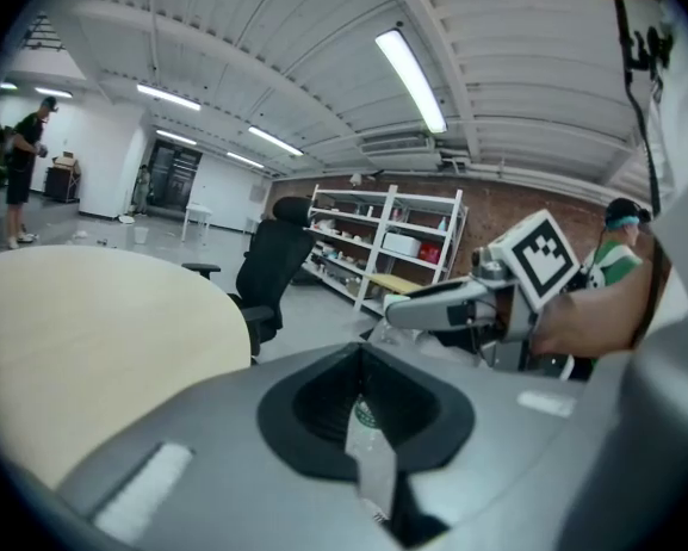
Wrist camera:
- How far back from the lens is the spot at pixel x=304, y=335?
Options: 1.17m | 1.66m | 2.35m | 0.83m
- 1.66m
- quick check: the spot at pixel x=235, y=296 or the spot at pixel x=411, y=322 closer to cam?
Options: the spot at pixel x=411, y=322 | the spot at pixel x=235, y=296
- the spot at pixel x=411, y=322
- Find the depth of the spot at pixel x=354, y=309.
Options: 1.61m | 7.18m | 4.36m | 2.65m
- 2.65m
